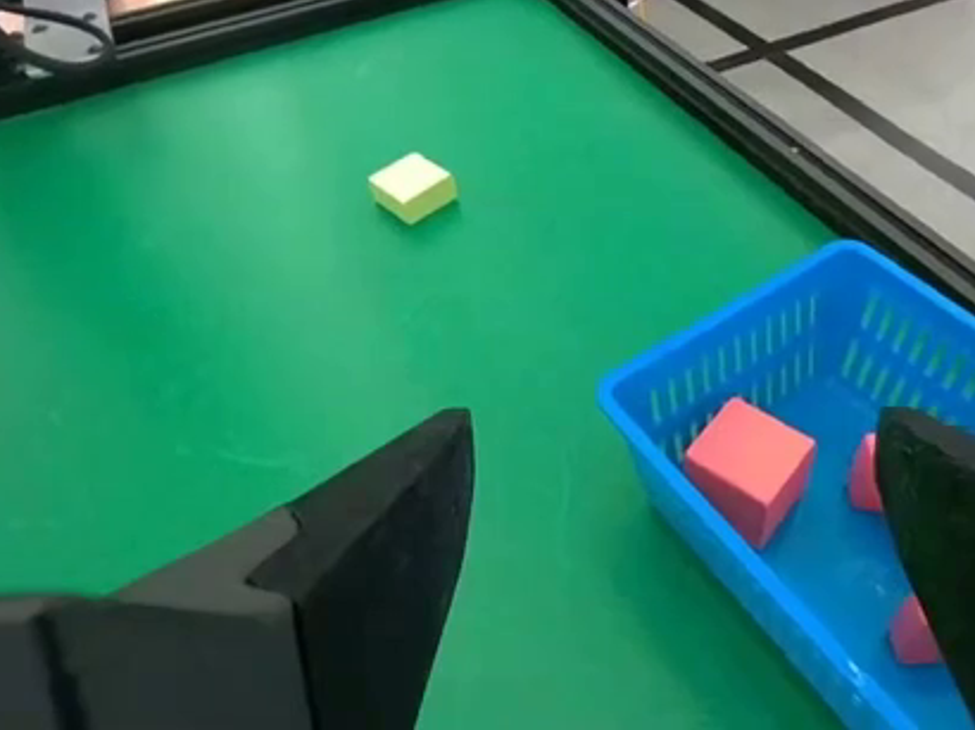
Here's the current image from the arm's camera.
the block at pixel (412, 186) measured width: 3.4 cm.
depth at the block at pixel (412, 186): 36.8 cm.
